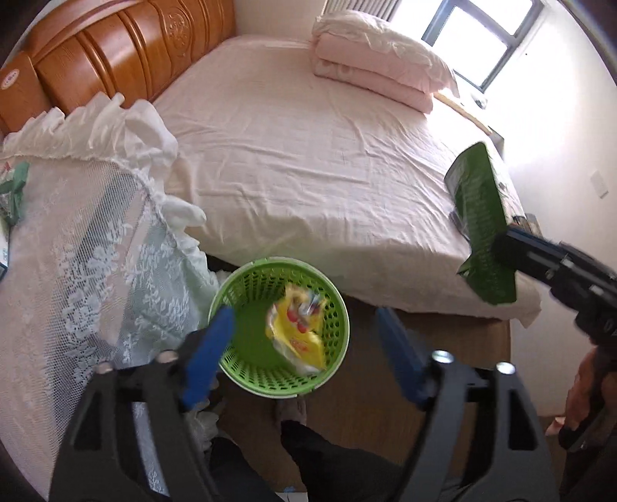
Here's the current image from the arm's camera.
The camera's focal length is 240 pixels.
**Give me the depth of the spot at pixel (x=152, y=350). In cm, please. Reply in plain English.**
The depth of the spot at pixel (x=152, y=350) is 24.6 cm.

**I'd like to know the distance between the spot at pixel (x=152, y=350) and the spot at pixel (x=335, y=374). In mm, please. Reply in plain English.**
The direct distance between the spot at pixel (x=152, y=350) and the spot at pixel (x=335, y=374) works out to 814 mm.

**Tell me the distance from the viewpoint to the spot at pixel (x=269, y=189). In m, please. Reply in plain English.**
The spot at pixel (x=269, y=189) lies at roughly 0.558 m from the camera.

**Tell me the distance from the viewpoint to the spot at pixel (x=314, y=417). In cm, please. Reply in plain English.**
The z-distance from the camera to the spot at pixel (x=314, y=417) is 79.3 cm.

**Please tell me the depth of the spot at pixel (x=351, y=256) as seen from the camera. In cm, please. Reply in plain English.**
The spot at pixel (x=351, y=256) sits 55.3 cm from the camera.

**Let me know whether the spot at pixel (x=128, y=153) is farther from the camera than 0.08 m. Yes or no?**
yes

